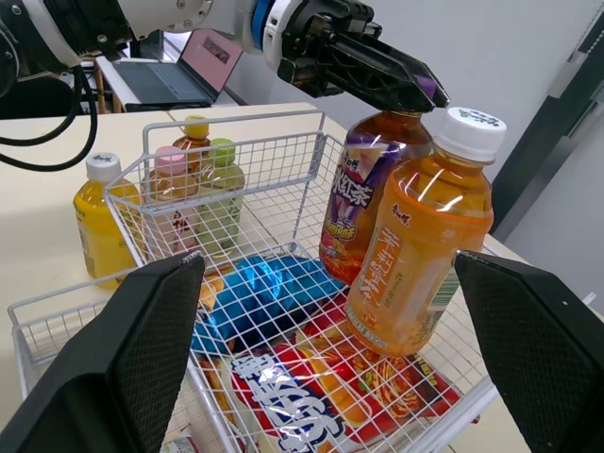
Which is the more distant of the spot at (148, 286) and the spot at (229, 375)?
The spot at (229, 375), it's more distant.
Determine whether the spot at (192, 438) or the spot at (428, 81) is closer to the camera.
The spot at (428, 81) sits closer.
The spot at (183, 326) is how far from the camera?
The camera is 8.4 centimetres from the spot at (183, 326).
